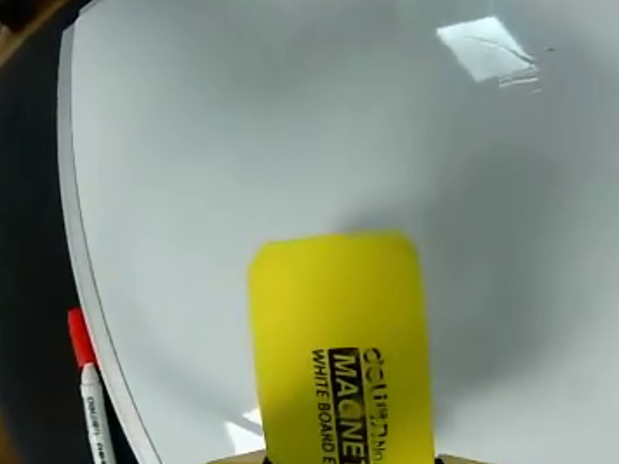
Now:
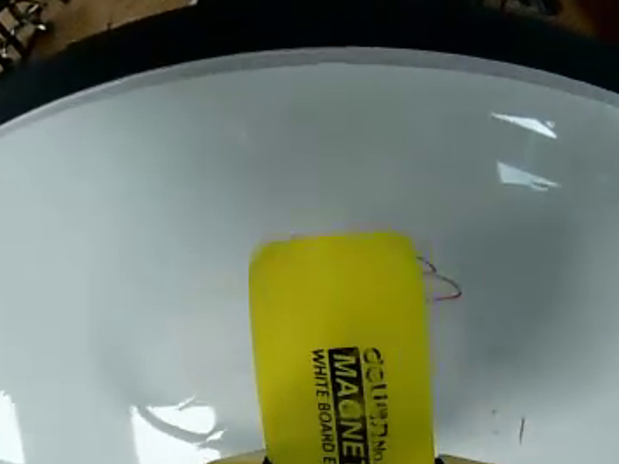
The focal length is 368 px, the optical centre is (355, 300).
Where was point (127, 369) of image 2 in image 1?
out of view
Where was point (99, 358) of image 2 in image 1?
[297, 1]
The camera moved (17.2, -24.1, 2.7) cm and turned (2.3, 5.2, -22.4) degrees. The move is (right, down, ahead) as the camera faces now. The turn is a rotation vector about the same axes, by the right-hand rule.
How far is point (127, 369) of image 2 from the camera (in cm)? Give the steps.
In image 1: out of view, so can't triangulate
Depth by eye ≈ 17.5 cm
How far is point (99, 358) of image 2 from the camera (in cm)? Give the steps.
In image 1: (297, 1)
Lens distortion: too large to triangulate
Depth by eye ≈ 17.4 cm
